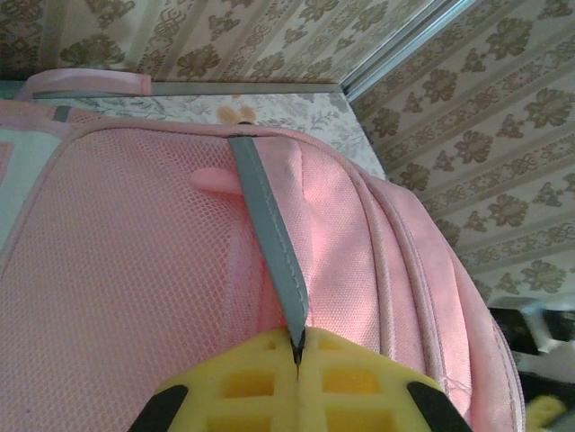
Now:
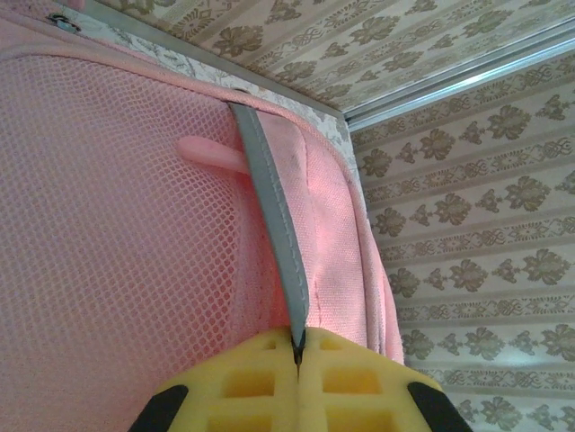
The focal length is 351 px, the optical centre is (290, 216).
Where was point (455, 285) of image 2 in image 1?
[498, 224]
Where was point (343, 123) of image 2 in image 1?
[339, 95]
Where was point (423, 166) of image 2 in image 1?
[432, 111]
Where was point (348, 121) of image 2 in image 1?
[346, 90]
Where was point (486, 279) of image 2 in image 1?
[528, 209]
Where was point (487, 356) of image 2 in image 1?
[550, 289]
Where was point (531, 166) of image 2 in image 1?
[547, 76]
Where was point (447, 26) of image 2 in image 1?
out of view
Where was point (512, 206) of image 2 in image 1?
[537, 126]
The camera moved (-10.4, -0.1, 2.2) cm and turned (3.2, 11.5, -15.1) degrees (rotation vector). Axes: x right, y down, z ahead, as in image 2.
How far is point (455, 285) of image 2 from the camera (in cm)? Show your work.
Same point in image 1: (498, 224)
Lens distortion: small
With the camera's turn undone = (498, 224) rotated by (-3.2, -11.5, 15.1) degrees = (403, 283)
Parallax in x = 403 - 455 = -52 px
Pixels from centre = 403 - 290 = 113 px
Depth = (focal length * move right - pixels from centre * move ahead) / parallax = (351 * (-10.4) - 113 * 2.2) / (-52) = (-3650.4 - 248.6) / (-52) = -3899 / (-52) = 75.0 cm
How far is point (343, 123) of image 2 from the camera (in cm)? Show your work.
Same point in image 1: (339, 95)
Lens distortion: small
With the camera's turn undone = (339, 95) rotated by (-3.2, -11.5, 15.1) degrees = (295, 125)
Parallax in x = 295 - 343 = -48 px
Pixels from centre = 295 - 290 = 5 px
Depth = (focal length * move right - pixels from centre * move ahead) / parallax = (351 * (-10.4) - 5 * 2.2) / (-48) = (-3650.4 - 11) / (-48) = -3661.4 / (-48) = 76.3 cm
